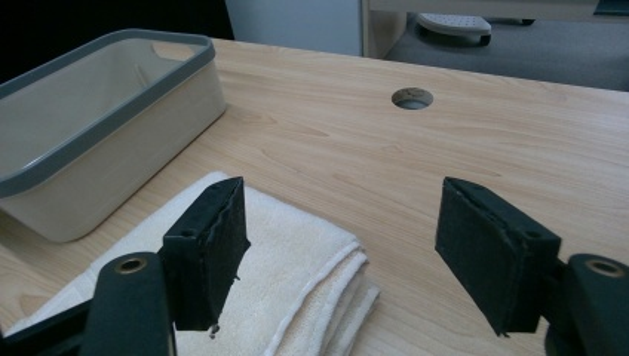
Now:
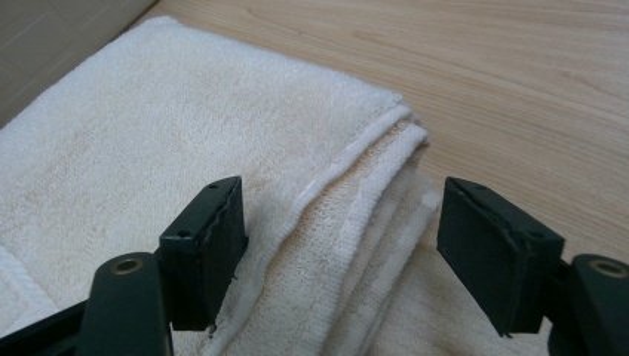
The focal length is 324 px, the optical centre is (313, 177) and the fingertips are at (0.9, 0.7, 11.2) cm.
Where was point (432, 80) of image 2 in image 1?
[381, 212]
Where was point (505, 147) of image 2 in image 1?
[421, 258]
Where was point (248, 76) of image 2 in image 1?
[273, 220]
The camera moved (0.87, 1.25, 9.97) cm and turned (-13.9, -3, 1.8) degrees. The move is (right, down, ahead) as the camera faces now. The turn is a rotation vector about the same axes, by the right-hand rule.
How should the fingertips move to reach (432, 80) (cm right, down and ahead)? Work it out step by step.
In image 1: (381, 212)
Lens distortion: small
Without the rotation = (381, 212) rotated by (13.9, 3, -1.8) degrees = (399, 130)
Shift in y = 130 - 80 = 50 px
Pixels from centre = 130 - 177 = -47 px
Depth = (focal length × move down - pixels from centre × move ahead) / shift = (324 × 1.25 - (-47) × 9.97) / 50 = (405 - (-468.59)) / 50 = 873.59 / 50 = 17.5 cm
Right of the camera = (x - centre x) × depth / focal length = (432 - 313) × 17.5 / 324 = 6.4 cm
Down from the camera = (y - centre y) × depth / focal length = (80 - 177) × 17.5 / 324 = -5.2 cm
Offset = (right, down, depth) - fingertips = (6.4, -5.2, 17.5) - (0.9, 0.7, 11.2) = (5.5, -5.9, 6.3) cm
Would the fingertips close on that exact spot? no
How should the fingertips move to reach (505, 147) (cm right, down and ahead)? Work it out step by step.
In image 1: (421, 258)
Lens distortion: small
Without the rotation = (421, 258) rotated by (13.9, 3, -1.8) degrees = (438, 175)
Shift in x = 438 - 505 = -67 px
Pixels from centre = 438 - 313 = 125 px
Depth = (focal length × move right - pixels from centre × move ahead) / shift = (324 × 0.87 - 125 × 9.97) / (-67) = (281.88 - 1246.25) / (-67) = -964.37 / (-67) = 14.4 cm
Right of the camera = (x - centre x) × depth / focal length = (505 - 313) × 14.4 / 324 = 8.5 cm
Down from the camera = (y - centre y) × depth / focal length = (147 - 177) × 14.4 / 324 = -1.3 cm
Offset = (right, down, depth) - fingertips = (8.5, -1.3, 14.4) - (0.9, 0.7, 11.2) = (7.6, -2.0, 3.2) cm
Would the fingertips close on that exact spot? no
